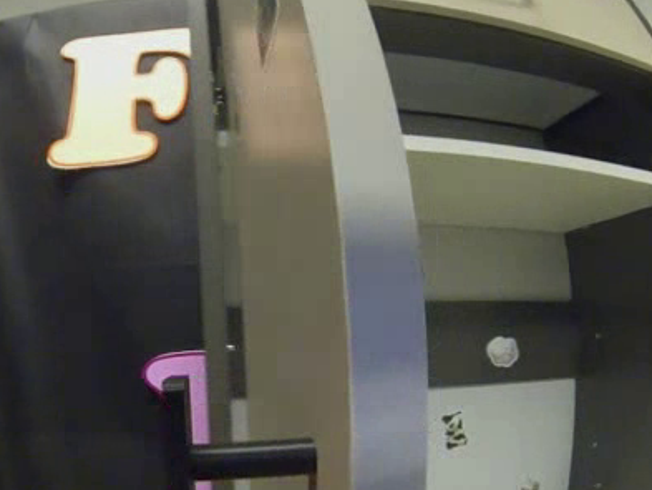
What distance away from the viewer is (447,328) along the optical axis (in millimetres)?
362

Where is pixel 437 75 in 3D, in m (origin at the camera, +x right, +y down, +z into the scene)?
(0.075, -0.124, 0.321)

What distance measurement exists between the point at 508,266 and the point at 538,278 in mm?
28

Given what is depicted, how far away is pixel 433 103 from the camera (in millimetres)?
370

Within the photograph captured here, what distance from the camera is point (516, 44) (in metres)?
0.270

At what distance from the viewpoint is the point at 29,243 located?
0.390 metres

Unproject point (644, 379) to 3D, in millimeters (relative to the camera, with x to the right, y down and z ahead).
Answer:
(218, 81, 299)

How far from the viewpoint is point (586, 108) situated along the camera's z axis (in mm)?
350

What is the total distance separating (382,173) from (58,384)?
36.7 centimetres

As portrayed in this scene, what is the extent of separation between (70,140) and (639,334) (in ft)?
1.546

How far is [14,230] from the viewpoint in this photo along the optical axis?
389 millimetres

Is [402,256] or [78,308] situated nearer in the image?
[402,256]

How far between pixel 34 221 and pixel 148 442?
23.3 cm

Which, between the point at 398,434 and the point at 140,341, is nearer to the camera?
the point at 398,434

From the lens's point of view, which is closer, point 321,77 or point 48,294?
point 321,77

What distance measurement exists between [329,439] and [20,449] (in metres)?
0.360

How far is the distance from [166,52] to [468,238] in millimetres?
328

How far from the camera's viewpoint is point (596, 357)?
13.98 inches

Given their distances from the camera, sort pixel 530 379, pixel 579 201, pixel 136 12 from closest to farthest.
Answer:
pixel 579 201
pixel 530 379
pixel 136 12

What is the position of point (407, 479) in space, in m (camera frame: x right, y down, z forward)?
(0.018, 0.051, 0.095)

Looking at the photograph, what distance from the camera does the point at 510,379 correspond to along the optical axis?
0.365 m

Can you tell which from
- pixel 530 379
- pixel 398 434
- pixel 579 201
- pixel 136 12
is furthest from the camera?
pixel 136 12

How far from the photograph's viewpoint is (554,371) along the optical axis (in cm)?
37.4
